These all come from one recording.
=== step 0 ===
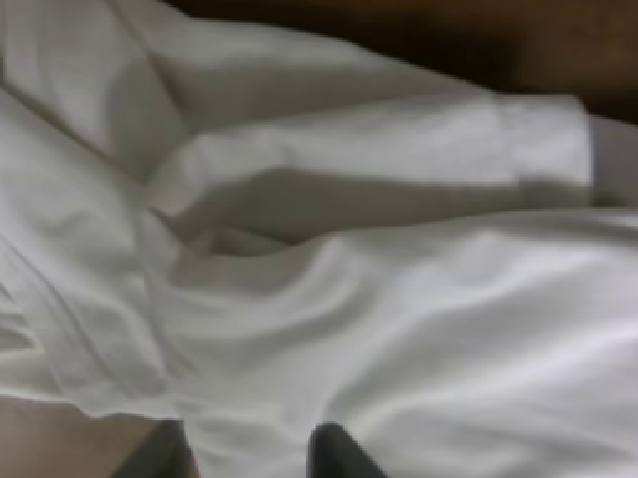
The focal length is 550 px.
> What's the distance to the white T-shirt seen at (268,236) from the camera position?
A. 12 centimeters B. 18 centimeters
B
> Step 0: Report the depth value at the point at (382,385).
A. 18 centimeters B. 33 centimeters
A
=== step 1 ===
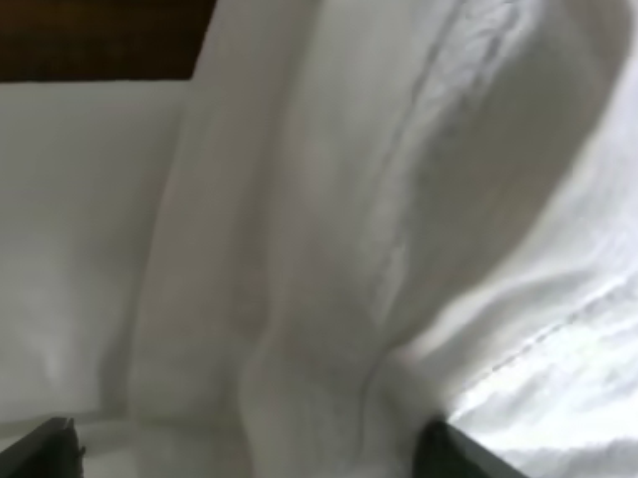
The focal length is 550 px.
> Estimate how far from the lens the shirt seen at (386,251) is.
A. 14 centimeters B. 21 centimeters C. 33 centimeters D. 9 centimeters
D
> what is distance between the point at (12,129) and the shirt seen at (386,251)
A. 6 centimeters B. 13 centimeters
A
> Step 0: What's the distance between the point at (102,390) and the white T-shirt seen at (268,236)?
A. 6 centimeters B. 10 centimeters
B
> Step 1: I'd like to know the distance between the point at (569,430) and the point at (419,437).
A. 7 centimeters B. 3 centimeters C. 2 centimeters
B
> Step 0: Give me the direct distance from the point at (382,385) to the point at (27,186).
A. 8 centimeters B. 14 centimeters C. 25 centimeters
B
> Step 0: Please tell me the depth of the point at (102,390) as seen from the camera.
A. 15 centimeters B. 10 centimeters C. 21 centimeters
C
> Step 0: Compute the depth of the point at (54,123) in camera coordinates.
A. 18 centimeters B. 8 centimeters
A
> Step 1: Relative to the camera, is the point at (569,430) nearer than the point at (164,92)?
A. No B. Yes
A
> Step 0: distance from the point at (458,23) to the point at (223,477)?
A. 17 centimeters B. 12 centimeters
A
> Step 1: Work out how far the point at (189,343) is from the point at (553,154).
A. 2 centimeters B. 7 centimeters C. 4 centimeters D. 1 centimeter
B
